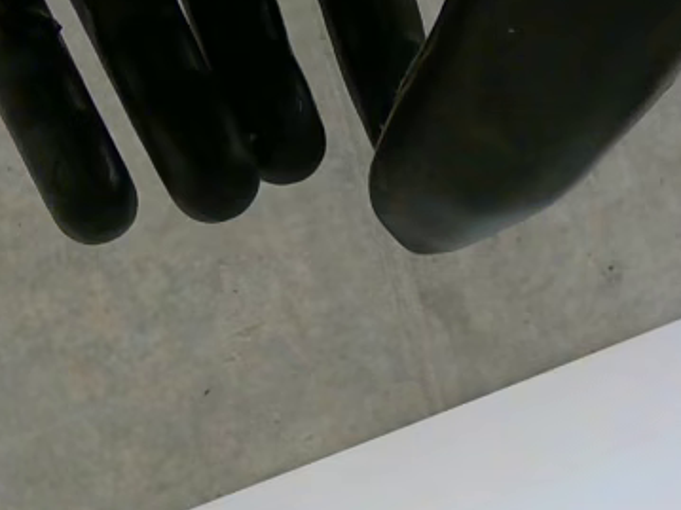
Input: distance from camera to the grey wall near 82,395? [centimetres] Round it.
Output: 66 cm.
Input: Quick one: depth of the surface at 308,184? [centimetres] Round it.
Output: 68 cm.
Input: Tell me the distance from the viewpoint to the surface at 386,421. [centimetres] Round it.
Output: 73 cm.
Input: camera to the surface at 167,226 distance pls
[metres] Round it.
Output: 0.65 m.
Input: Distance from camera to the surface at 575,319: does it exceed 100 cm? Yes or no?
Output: No.
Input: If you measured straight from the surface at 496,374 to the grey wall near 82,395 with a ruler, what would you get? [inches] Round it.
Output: 16 in.
